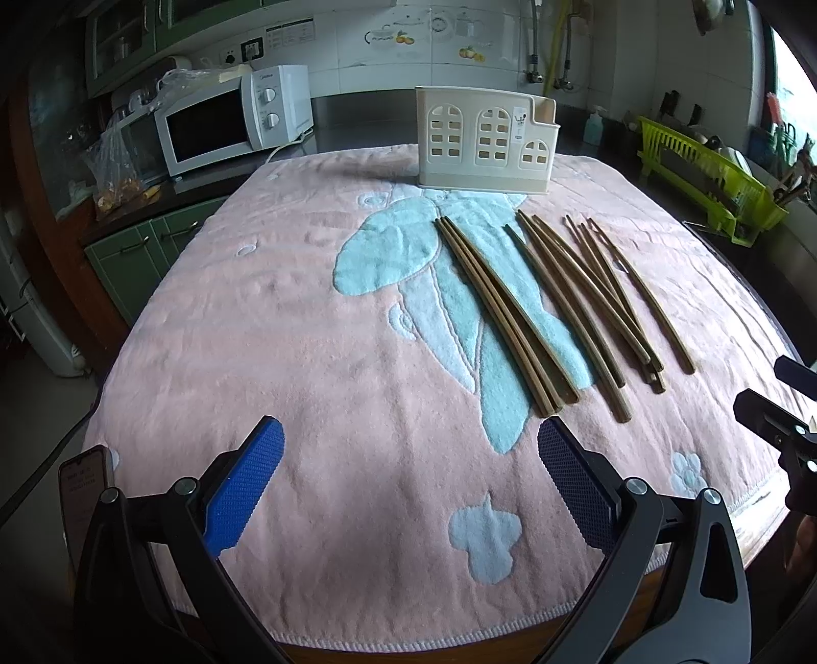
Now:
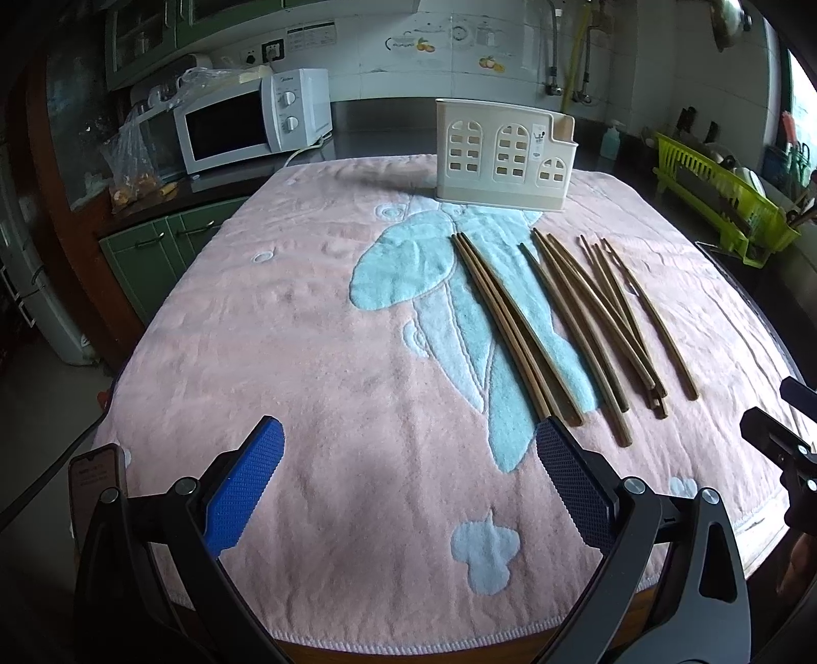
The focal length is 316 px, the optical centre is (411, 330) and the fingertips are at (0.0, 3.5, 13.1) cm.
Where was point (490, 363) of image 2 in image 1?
[480, 343]
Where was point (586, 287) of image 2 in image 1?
[575, 265]
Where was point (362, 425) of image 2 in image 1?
[350, 410]
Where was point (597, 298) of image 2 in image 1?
[586, 275]
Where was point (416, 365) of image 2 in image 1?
[403, 347]
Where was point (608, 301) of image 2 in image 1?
[597, 278]
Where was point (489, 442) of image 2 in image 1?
[483, 422]
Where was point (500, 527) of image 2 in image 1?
[500, 511]
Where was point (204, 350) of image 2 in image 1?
[188, 345]
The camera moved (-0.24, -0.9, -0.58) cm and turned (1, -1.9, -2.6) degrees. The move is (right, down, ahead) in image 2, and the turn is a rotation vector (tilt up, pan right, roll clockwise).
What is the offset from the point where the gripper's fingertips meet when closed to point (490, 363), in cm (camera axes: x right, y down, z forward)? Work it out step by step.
Same point in image 1: (480, 343)
Lens distortion: too large to triangulate
Depth ≈ 21.9 cm
Right of the camera ≈ 5.6 cm
Down from the camera ≈ 2.4 cm
Offset = (right, down, depth) − fingertips = (5.6, 2.4, 21.9) − (0.0, 3.5, 13.1) = (5.6, -1.1, 8.8) cm
Between the fingers? no
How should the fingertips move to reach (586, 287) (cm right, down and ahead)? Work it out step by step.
Same point in image 1: (575, 265)
Lens distortion: too large to triangulate
Depth ≈ 26.6 cm
Right of the camera ≈ 16.7 cm
Down from the camera ≈ -4.0 cm
Offset = (right, down, depth) − fingertips = (16.7, -4.0, 26.6) − (0.0, 3.5, 13.1) = (16.7, -7.5, 13.5) cm
Between the fingers? no
